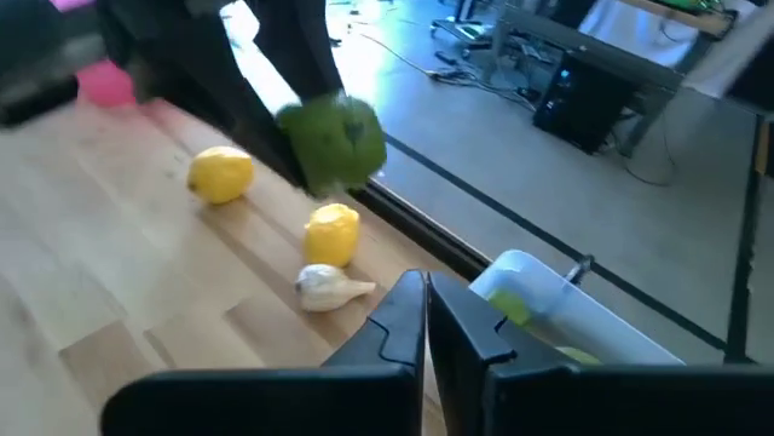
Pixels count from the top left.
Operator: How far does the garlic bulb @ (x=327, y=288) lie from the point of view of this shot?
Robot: 30.0 cm
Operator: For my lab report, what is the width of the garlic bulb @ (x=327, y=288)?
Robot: 3.1 cm
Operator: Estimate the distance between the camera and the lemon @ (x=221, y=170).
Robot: 36.3 cm
